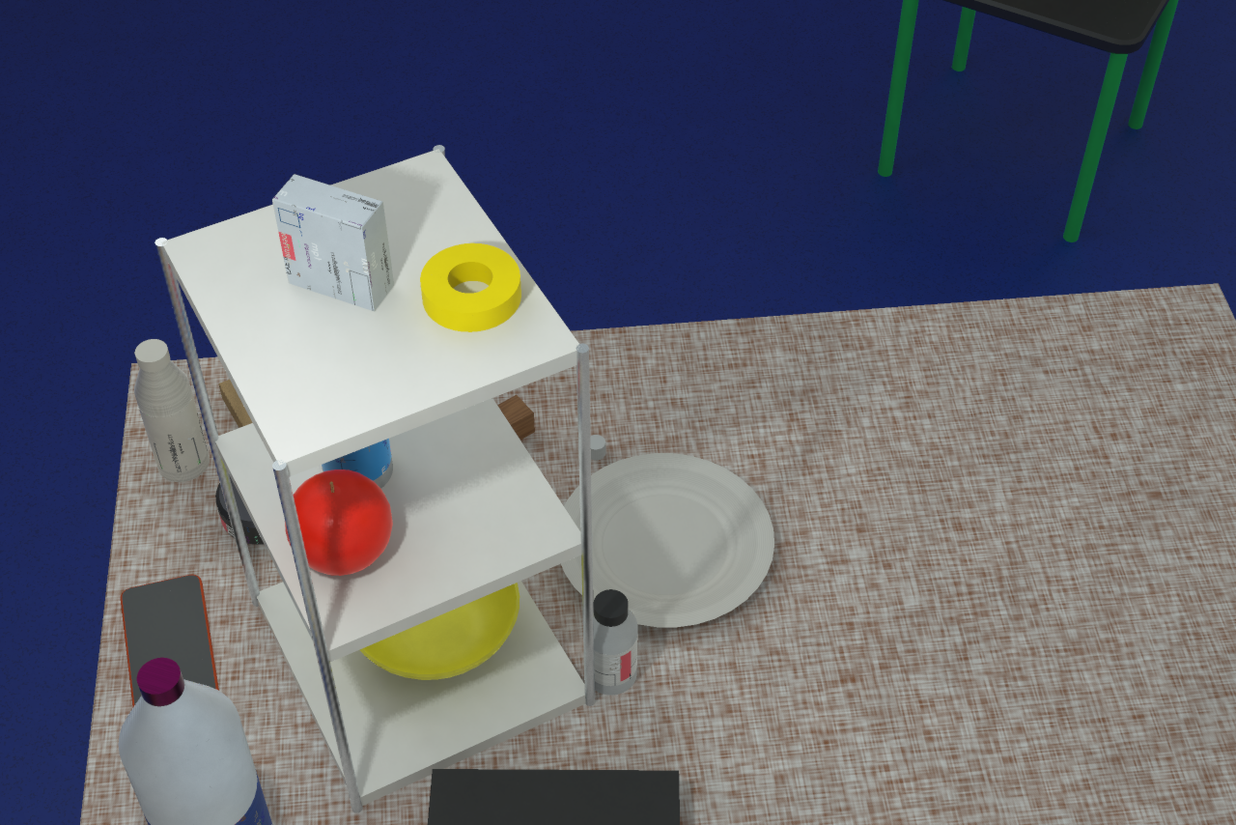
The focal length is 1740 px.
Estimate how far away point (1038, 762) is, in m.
1.517
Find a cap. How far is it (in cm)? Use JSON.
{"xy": [598, 447], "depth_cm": 173.2}
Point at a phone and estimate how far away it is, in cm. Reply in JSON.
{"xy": [168, 629], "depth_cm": 159.8}
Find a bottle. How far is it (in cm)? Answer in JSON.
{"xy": [614, 643], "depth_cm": 150.4}
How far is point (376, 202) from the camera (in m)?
1.192
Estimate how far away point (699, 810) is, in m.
1.486
